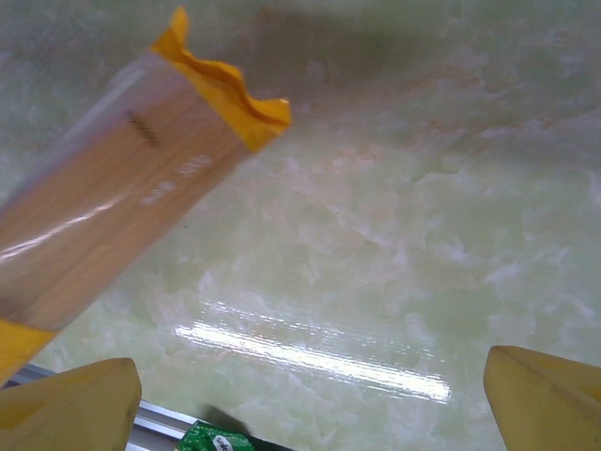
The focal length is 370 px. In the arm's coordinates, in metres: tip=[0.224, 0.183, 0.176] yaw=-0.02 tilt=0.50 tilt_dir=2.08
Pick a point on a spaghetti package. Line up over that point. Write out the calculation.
Spaghetti package: at (176, 121)
Spot straight below the gripper: (371, 275)
Error right in the image ≈ -0.065 m
Error up in the image ≈ 0.080 m
Image right, in the arm's axes = (cos(yaw), sin(yaw)) = (cos(-0.02), sin(-0.02)) = (1.000, -0.020)
Image up, in the arm's axes = (-sin(yaw), cos(yaw)) = (0.020, 1.000)
Move = error right * image right + error up * image up = -0.065 * (1.000, -0.020) + 0.080 * (0.020, 1.000) = (-0.063, 0.081) m
Goal = tip + move = (0.224, 0.183) + (-0.063, 0.081) = (0.161, 0.264) m
Length of the move = sqrt((-0.063)^2 + 0.081^2) = 0.103 m
Lined up already (within 0.02 m)? 0.103 >= 0.02, so no
